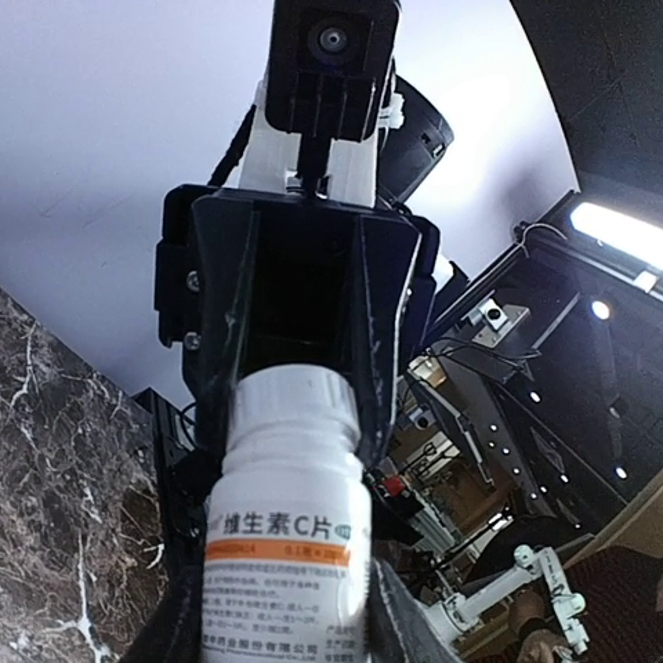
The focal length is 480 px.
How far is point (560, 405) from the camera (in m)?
4.589
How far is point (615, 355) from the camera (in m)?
3.509
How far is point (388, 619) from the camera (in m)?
0.068
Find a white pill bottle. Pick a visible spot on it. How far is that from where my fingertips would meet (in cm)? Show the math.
Where the fingertips would meet: pixel (286, 584), depth ≈ 9.2 cm
White pill bottle: pixel (290, 504), depth ≈ 8.0 cm
Ahead = object depth - fingertip depth = 8.0 - 9.2 = -1.2 cm
Right of the fingertips ≈ 0.0 cm
Down from the fingertips ≈ -2.4 cm
Straight-line distance = sqrt(ahead^2 + right^2 + down^2) = sqrt((-1.2)^2 + 0.0^2 + (-2.4)^2) = 2.7 cm
